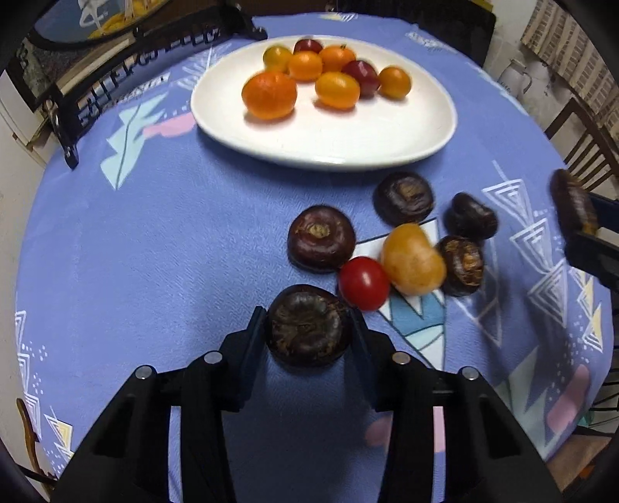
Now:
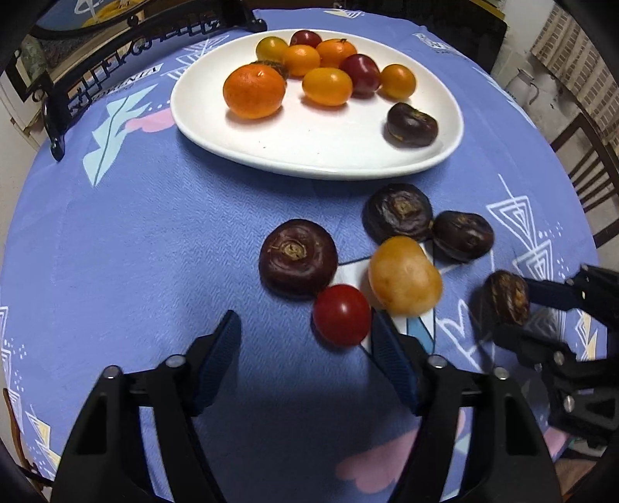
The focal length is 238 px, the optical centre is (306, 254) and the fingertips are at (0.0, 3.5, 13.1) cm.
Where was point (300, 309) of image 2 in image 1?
[325, 283]
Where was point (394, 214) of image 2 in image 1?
[401, 197]
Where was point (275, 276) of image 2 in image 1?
[304, 252]
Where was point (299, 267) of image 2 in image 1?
[324, 244]
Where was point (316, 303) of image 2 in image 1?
[339, 275]
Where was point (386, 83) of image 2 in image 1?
[385, 85]
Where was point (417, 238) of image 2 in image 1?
[422, 217]
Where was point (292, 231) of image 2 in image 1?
[315, 214]
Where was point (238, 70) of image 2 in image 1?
[256, 75]
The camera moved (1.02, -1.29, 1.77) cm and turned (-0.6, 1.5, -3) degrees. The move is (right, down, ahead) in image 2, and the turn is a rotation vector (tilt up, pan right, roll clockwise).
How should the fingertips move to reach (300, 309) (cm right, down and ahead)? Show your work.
Same point in image 1: (325, 283)
Lens distortion: small
Corrected for the turn = (325, 283) rotated by (0.6, -1.5, 3) degrees = (317, 281)
Shift in y = 281 - 309 = -28 px
Pixels from centre = 281 - 254 = 27 px
Depth = (focal length * move down - pixels from centre * move ahead) / shift = (238 * (-1.29) - 27 * 1.77) / (-28) = (-307.02 - 47.79) / (-28) = -354.81 / (-28) = 12.7 cm
Right of the camera = (x - centre x) * depth / focal length = (300 - 306) * 12.7 / 238 = -0.3 cm
Down from the camera = (y - centre y) * depth / focal length = (309 - 254) * 12.7 / 238 = 2.9 cm
Offset = (right, down, depth) - fingertips = (-0.3, 2.9, 12.7) - (0.0, 3.5, 13.1) = (-0.3, -0.6, -0.4) cm
Would the fingertips close on that exact spot? yes
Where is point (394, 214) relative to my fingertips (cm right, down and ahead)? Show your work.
Same point in image 1: (401, 197)
Lens distortion: too large to triangulate
Depth ≈ 12.5 cm
Right of the camera ≈ 4.9 cm
Down from the camera ≈ -2.2 cm
Offset = (right, down, depth) - fingertips = (4.9, -2.2, 12.5) - (0.0, 3.5, 13.1) = (4.9, -5.7, -0.6) cm
Would the fingertips close on that exact spot? no
